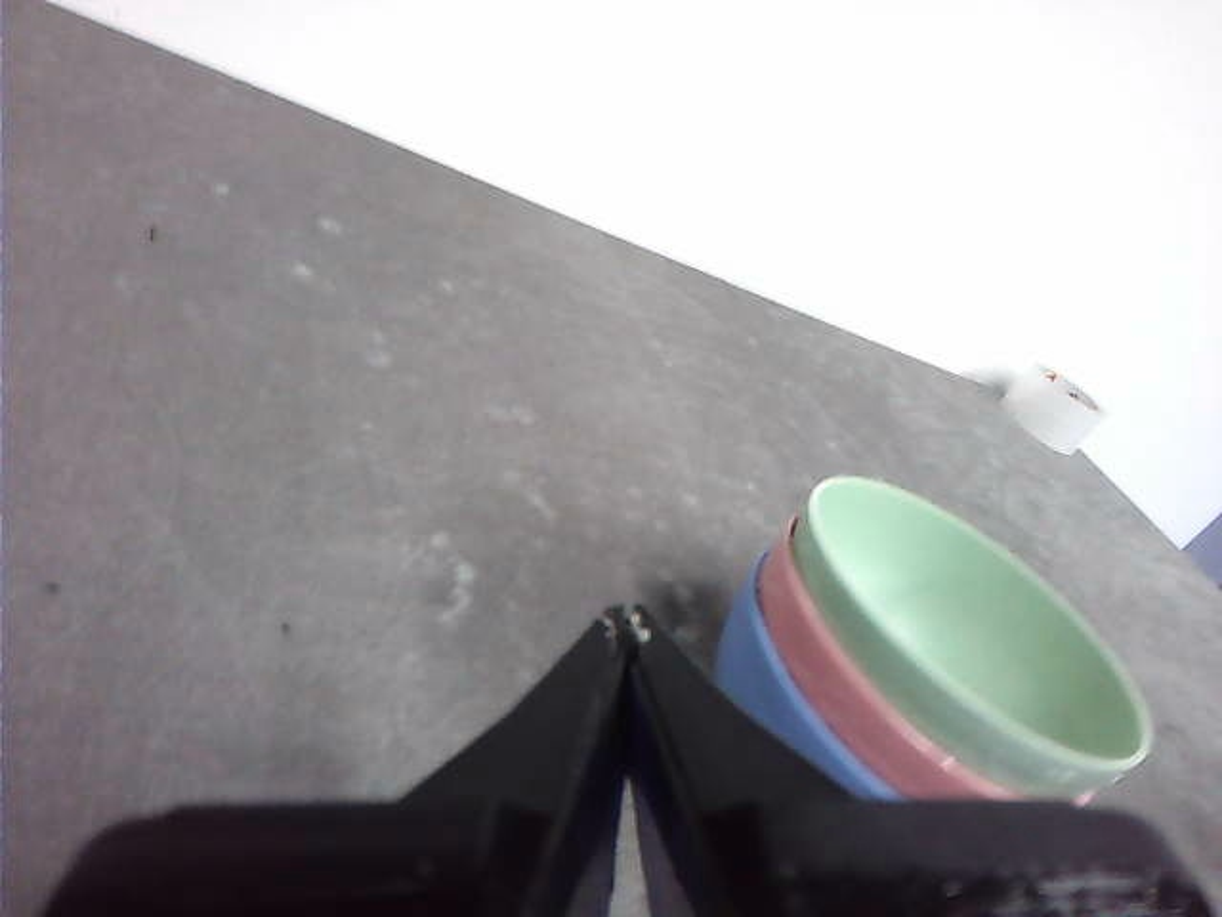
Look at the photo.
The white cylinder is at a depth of one hundred five centimetres.
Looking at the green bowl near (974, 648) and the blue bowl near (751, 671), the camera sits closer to the blue bowl.
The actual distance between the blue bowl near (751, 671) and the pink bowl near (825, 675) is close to four centimetres.
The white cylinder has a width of ten centimetres.
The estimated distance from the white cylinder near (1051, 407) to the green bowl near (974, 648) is seventy-five centimetres.
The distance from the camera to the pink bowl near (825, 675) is twenty-nine centimetres.
